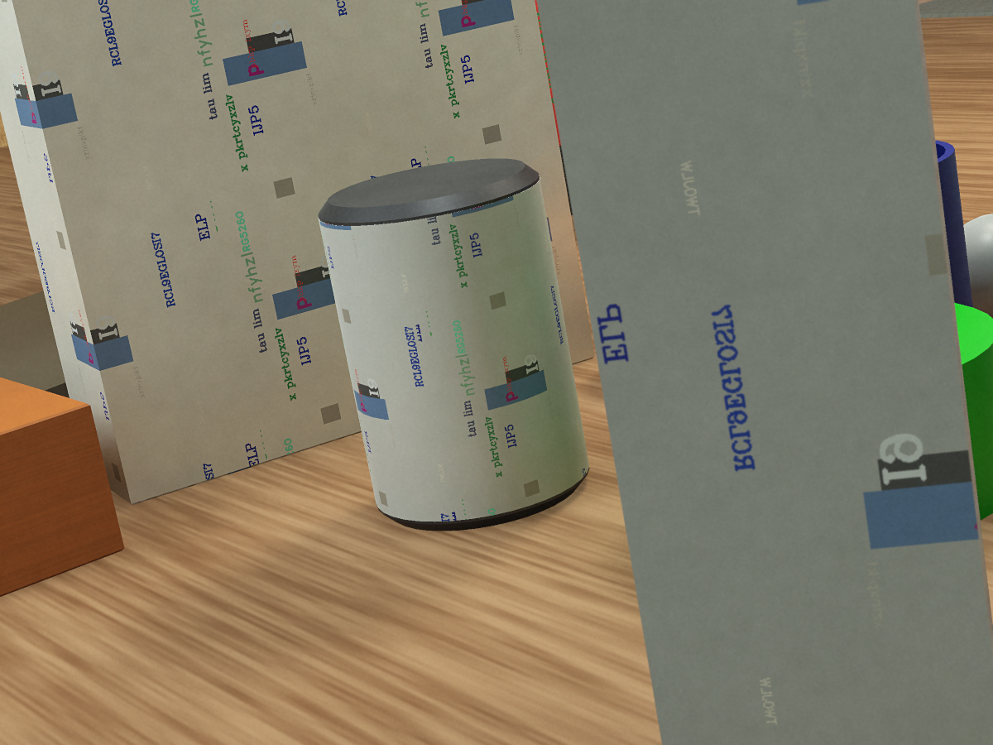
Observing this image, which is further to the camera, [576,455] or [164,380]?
[164,380]

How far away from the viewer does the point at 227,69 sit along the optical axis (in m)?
0.740

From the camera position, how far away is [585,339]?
83.0 cm

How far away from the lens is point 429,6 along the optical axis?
77.4 centimetres

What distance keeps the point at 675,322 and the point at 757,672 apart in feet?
0.194

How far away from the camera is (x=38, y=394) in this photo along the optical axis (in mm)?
711

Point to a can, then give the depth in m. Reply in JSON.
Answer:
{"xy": [456, 343], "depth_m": 0.637}

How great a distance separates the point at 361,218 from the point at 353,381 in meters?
0.061

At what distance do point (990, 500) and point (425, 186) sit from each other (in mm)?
204

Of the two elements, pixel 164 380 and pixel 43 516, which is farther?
pixel 164 380

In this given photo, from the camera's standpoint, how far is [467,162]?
0.684m

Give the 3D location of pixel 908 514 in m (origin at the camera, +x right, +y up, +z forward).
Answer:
(0.063, -0.022, 0.308)

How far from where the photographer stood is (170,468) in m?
0.754

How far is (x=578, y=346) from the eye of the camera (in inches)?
32.65

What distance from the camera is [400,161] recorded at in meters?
0.778

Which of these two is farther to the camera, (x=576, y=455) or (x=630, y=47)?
(x=576, y=455)

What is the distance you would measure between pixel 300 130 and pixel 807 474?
476 millimetres

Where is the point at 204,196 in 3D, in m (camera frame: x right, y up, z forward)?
(-0.108, 0.065, 0.744)
